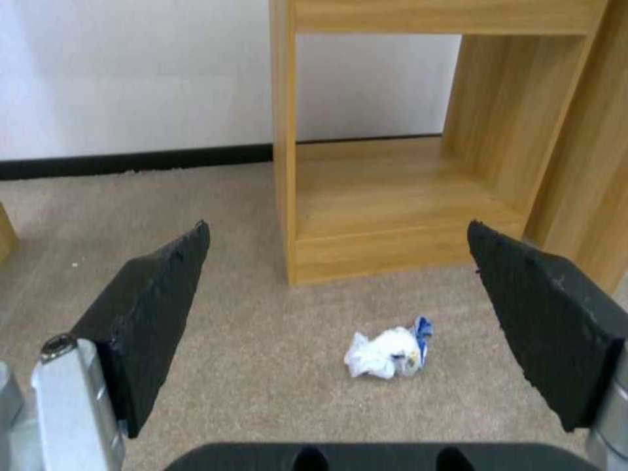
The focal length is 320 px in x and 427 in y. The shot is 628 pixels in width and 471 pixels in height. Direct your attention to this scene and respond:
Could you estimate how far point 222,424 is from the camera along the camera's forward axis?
49.3cm

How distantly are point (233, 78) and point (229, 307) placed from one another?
22.39 inches

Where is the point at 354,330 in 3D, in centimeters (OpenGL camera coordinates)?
(7.8, -14.1, -62.2)

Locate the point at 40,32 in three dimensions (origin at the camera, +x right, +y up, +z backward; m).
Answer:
(-0.725, 0.401, -0.821)

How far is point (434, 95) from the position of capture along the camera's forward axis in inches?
43.32

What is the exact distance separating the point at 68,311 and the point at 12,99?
577 mm

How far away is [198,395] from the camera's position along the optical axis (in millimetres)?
524

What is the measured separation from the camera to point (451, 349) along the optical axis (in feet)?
1.96

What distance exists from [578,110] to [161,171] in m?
1.13

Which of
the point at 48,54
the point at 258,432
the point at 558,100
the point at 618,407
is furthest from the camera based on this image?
the point at 48,54

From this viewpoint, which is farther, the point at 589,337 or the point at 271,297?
the point at 271,297

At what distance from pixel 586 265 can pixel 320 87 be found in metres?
0.78

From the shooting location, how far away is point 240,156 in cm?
105.2

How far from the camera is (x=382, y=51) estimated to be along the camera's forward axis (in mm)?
1003

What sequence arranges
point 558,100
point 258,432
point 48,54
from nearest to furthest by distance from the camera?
point 258,432
point 558,100
point 48,54

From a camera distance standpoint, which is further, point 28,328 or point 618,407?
point 28,328

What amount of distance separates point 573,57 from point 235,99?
0.84 m

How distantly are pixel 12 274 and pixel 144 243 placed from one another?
27.0cm

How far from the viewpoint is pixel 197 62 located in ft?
3.03

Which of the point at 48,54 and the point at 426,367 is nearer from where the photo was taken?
the point at 426,367

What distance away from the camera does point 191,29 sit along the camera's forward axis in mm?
887

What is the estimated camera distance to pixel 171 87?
93.5 centimetres

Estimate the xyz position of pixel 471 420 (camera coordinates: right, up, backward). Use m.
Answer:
(0.255, -0.227, -0.509)
